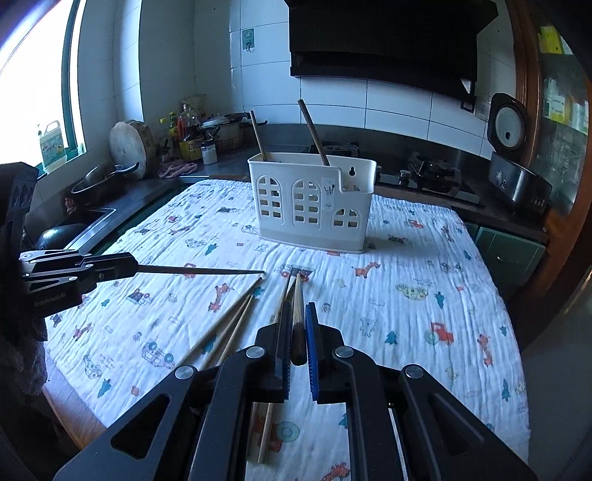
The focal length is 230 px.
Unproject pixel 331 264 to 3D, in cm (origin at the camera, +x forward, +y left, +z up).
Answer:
(34.3, -5.5, -1.9)

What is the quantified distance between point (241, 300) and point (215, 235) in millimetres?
180

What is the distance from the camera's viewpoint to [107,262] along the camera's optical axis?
0.469 feet

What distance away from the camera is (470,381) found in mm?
173

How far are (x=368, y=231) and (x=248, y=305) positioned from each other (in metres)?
0.269

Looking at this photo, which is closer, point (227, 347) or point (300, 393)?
point (300, 393)

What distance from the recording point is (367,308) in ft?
0.911

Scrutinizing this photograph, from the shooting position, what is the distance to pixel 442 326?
0.795ft

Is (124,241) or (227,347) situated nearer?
(227,347)

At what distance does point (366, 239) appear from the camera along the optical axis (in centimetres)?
40.2

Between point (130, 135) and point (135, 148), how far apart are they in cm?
6.7

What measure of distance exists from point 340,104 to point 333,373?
1175 mm

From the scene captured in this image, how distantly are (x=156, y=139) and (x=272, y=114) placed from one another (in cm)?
61.3

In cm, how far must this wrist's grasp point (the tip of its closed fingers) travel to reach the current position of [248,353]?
5.5

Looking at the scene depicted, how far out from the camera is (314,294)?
0.984 feet

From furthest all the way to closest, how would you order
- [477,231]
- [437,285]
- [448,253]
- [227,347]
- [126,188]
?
[126,188] > [477,231] > [448,253] > [437,285] > [227,347]

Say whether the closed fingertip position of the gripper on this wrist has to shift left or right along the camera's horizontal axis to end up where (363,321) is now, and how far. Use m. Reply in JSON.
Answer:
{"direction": "right", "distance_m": 0.082}

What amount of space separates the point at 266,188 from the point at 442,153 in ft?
3.391

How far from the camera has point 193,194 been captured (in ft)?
1.959

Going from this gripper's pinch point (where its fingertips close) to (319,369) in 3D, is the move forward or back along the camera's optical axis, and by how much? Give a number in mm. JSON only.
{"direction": "back", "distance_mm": 54}

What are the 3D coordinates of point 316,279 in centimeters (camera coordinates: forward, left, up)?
(32.2, -3.0, -3.8)

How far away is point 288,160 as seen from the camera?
364mm

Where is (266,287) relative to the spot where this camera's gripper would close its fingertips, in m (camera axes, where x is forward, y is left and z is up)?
(0.182, 0.041, -0.013)

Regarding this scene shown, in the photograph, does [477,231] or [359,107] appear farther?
[359,107]

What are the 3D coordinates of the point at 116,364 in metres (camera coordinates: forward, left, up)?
(0.196, 0.228, -0.143)

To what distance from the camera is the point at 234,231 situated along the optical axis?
0.431 metres

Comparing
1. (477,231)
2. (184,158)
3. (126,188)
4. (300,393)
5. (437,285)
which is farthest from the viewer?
(184,158)
